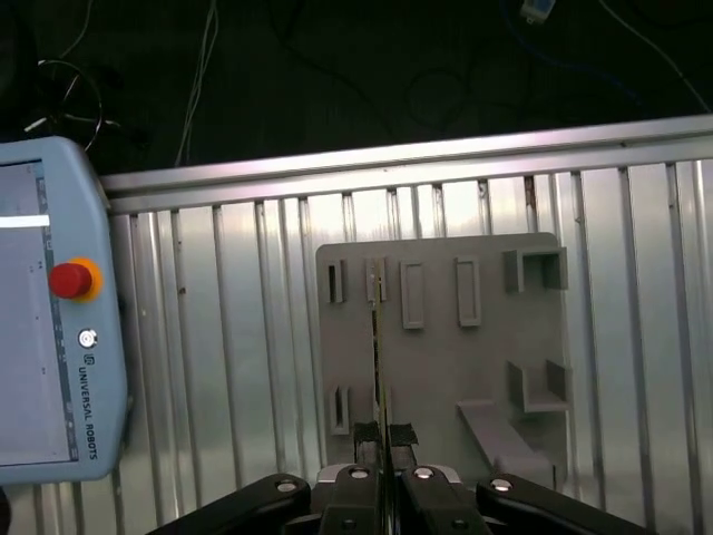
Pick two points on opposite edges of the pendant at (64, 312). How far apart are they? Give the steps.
Actual size ≈ 29.1 cm
Opposite edges: (64, 138), (64, 480)
Size in the image = 480 − 138 = 342 px
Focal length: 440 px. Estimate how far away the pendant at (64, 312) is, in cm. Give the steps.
Depth = focal length × actual size / size in the image = 440 × 29.1 / 342 = 37.4 cm
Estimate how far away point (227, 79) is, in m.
1.248
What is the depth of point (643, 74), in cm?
117.0
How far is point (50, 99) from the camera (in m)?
1.191
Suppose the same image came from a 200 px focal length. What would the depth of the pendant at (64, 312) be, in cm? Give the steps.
Depth = focal length × actual size / size in the image = 200 × 29.1 / 342 = 17.0 cm
